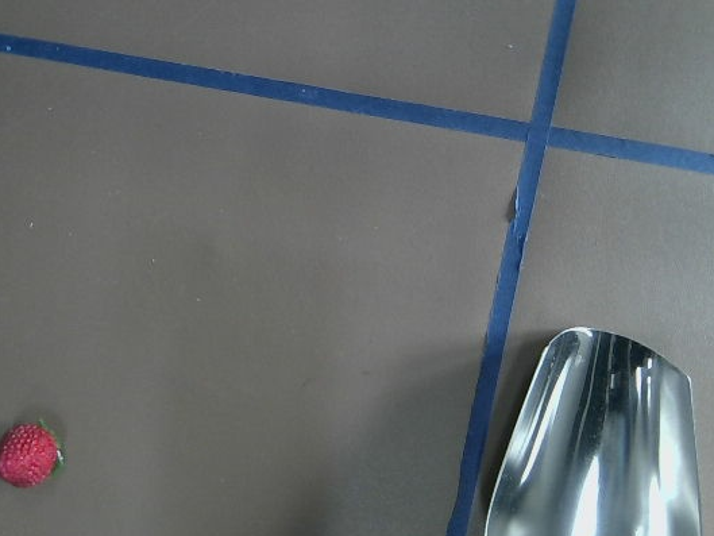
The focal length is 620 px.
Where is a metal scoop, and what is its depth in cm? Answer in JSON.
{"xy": [593, 513], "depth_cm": 29.8}
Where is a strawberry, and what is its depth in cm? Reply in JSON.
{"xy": [26, 455], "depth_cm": 31.8}
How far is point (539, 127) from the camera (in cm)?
31.7
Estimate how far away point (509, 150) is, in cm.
31.9
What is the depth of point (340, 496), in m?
0.331
